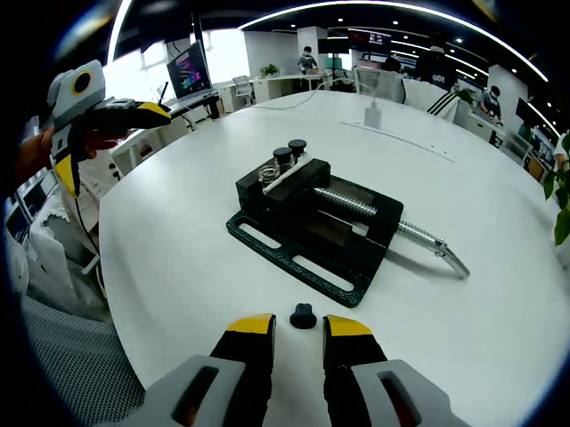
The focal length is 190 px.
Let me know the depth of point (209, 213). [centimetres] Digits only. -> 22.1
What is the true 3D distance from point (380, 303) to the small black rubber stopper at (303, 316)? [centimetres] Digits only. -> 6.4
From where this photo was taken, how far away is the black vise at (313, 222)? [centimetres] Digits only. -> 15.9
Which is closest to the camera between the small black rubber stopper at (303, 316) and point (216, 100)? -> small black rubber stopper at (303, 316)
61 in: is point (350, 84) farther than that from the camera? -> Yep.
